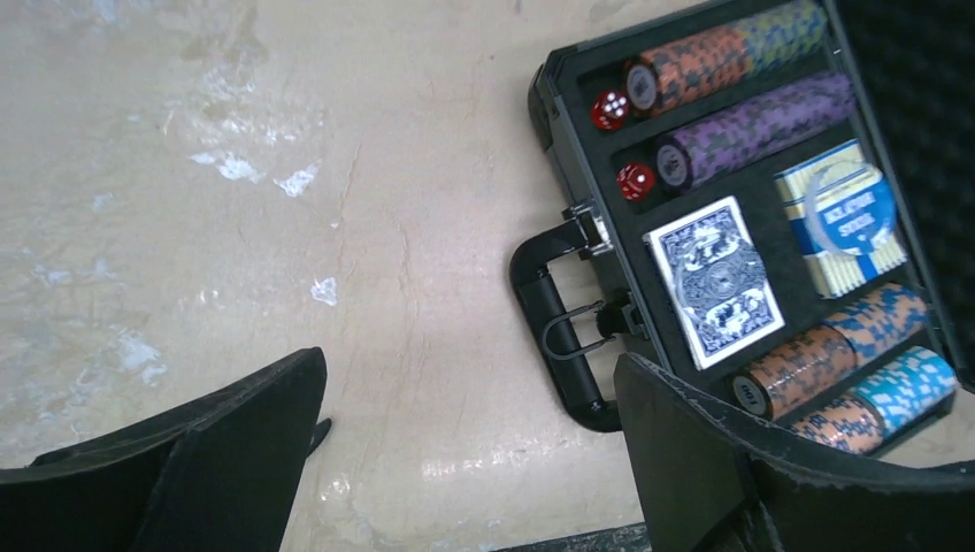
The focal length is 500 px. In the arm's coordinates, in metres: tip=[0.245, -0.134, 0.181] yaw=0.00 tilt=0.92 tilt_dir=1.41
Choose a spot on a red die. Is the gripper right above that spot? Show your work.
Red die: at (611, 108)
Spot straight below the gripper: (423, 331)
Gap right in the picture ≈ 0.110 m
Gap up in the picture ≈ 0.139 m
Picture right, in the arm's axes = (cos(yaw), sin(yaw)) = (cos(0.00), sin(0.00)) = (1.000, 0.000)
Picture up, in the arm's axes = (-sin(yaw), cos(yaw)) = (0.000, 1.000)
Move = gap right × picture right + gap up × picture up = 0.110 × (1.000, 0.000) + 0.139 × (0.000, 1.000) = (0.110, 0.139) m
New position = tip + move = (0.245, -0.134) + (0.110, 0.139) = (0.355, 0.005) m
Distance to move = √(0.110² + 0.139²) = 0.177 m
Lined up (within 0.02 m)? 0.177 ≥ 0.02, so no
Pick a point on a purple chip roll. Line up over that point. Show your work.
Purple chip roll: at (776, 120)
Spot straight below the gripper: (423, 331)
Gap right in the picture ≈ 0.211 m
Gap up in the picture ≈ 0.134 m
Picture right, in the arm's axes = (cos(yaw), sin(yaw)) = (cos(0.00), sin(0.00)) = (1.000, 0.000)
Picture up, in the arm's axes = (-sin(yaw), cos(yaw)) = (0.000, 1.000)
Move = gap right × picture right + gap up × picture up = 0.211 × (1.000, 0.000) + 0.134 × (0.000, 1.000) = (0.211, 0.134) m
New position = tip + move = (0.245, -0.134) + (0.211, 0.134) = (0.456, 0.000) m
Distance to move = √(0.211² + 0.134²) = 0.250 m
Already lined up (within 0.02 m)? 0.250 ≥ 0.02, so no
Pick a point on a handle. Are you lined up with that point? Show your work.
Handle: at (593, 411)
Spot straight below the gripper: (423, 331)
Gap right in the picture ≈ 0.110 m
Gap up in the picture ≈ -0.051 m
Picture right, in the arm's axes = (cos(yaw), sin(yaw)) = (cos(0.00), sin(0.00)) = (1.000, 0.000)
Picture up, in the arm's axes = (-sin(yaw), cos(yaw)) = (0.000, 1.000)
Move = gap right × picture right + gap up × picture up = 0.110 × (1.000, 0.000) + (-0.051) × (0.000, 1.000) = (0.110, -0.051) m
New position = tip + move = (0.245, -0.134) + (0.110, -0.051) = (0.355, -0.185) m
Distance to move = √(0.110² + (-0.051)²) = 0.121 m
Lined up (within 0.02 m)? 0.121 ≥ 0.02, so no
